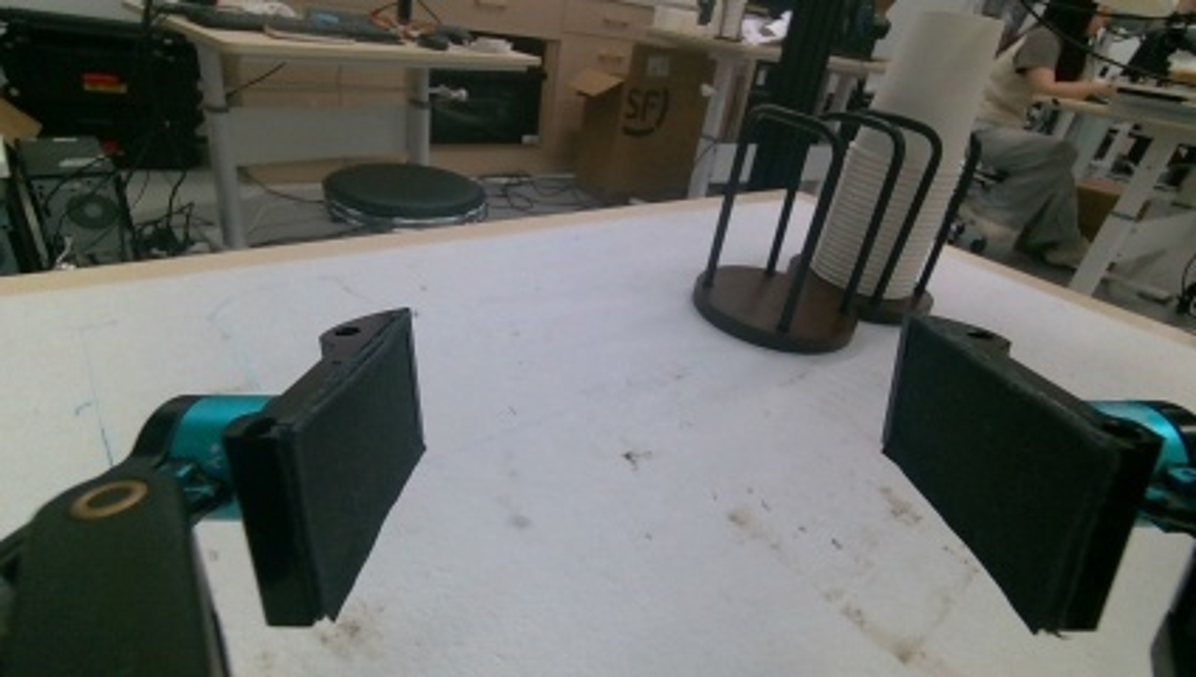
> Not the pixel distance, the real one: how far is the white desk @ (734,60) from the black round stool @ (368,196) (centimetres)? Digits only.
170.2
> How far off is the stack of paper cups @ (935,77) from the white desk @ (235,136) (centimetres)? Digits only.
174.1
